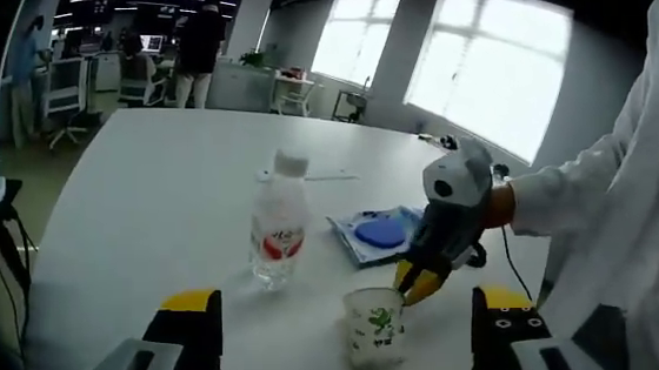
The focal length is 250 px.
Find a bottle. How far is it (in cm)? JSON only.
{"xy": [280, 215], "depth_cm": 23.1}
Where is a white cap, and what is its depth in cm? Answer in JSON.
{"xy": [287, 165], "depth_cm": 22.0}
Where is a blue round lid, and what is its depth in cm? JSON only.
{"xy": [381, 233], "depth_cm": 45.3}
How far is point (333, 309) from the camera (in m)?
0.284
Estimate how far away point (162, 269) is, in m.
0.235
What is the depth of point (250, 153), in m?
0.627
